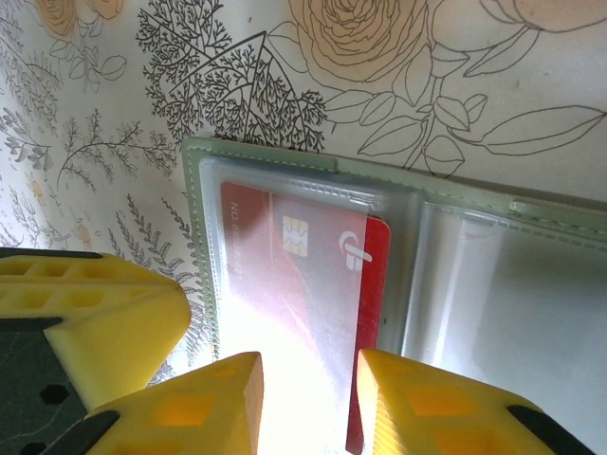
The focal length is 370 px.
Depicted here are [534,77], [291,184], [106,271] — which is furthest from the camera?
[106,271]

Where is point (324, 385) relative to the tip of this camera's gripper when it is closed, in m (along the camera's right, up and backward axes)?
(0.005, -0.015, -0.025)

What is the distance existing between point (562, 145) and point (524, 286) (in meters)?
0.029

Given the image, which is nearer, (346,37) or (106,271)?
(346,37)

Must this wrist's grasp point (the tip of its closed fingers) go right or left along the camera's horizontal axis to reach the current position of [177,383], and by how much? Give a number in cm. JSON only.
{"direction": "left", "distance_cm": 2.7}

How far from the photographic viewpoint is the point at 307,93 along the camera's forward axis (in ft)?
0.327

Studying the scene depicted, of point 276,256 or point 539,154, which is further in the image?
point 276,256

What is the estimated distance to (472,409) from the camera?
0.063 meters

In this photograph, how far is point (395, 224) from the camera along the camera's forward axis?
85 millimetres

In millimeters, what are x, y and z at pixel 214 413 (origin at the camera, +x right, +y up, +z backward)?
(-16, -32, -63)

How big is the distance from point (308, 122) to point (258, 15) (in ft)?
0.105

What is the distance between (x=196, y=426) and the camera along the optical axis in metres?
0.060

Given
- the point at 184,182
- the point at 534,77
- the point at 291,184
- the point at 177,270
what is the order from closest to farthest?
the point at 534,77 < the point at 291,184 < the point at 184,182 < the point at 177,270

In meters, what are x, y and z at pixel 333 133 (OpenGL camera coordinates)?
(0.007, 0.025, -0.099)

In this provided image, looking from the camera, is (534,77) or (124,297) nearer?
(534,77)

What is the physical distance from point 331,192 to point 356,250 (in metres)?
0.016

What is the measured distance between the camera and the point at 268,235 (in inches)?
4.23

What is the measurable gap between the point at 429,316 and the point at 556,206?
3.8 cm

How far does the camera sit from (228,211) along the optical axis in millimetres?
114

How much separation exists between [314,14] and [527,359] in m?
0.095

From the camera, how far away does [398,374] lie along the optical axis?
0.075 m

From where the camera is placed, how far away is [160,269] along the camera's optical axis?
0.182 meters

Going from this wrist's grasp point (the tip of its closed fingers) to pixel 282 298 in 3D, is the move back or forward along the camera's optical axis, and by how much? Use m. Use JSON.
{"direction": "forward", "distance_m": 0.021}

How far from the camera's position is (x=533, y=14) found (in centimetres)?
6.6

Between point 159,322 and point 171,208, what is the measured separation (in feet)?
0.200

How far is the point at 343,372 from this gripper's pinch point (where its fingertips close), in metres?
0.022

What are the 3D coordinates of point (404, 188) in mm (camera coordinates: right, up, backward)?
(24, 9, -89)
